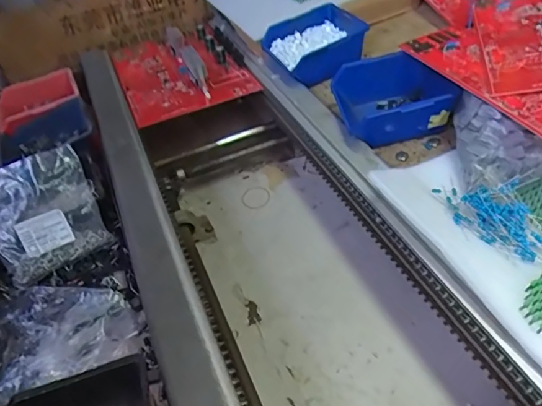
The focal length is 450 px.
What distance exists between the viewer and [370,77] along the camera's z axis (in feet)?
1.986

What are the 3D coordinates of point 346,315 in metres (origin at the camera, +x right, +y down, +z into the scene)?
(0.087, 0.129, 0.519)

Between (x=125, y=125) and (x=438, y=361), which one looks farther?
(x=125, y=125)

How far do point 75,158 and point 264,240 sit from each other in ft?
0.858

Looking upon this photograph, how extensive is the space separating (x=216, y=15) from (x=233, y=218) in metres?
0.436

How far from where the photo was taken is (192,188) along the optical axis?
0.717 meters

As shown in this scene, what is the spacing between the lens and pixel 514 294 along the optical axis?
1.211 feet

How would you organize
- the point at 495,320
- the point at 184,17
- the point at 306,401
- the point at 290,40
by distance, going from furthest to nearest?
the point at 184,17 > the point at 290,40 > the point at 306,401 > the point at 495,320

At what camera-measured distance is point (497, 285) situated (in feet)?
1.233

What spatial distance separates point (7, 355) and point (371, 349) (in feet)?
1.208

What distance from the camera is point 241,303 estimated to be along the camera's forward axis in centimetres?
55.3

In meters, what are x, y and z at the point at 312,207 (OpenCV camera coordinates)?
(0.061, 0.006, 0.659)

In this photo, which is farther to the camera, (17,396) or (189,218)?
(189,218)

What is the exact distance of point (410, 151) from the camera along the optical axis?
21.89 inches

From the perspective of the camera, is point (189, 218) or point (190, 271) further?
point (189, 218)

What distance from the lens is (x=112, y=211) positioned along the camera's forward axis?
1.852 ft

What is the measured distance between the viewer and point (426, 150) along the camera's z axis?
552 mm

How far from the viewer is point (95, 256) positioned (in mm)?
550

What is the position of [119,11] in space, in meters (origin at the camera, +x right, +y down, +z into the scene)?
(-0.293, -0.373, 0.884)

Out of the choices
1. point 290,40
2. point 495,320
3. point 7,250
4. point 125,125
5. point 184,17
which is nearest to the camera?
point 495,320

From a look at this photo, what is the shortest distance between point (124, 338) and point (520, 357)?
0.346 meters

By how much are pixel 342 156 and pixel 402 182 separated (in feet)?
0.298

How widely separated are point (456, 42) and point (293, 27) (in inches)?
10.69
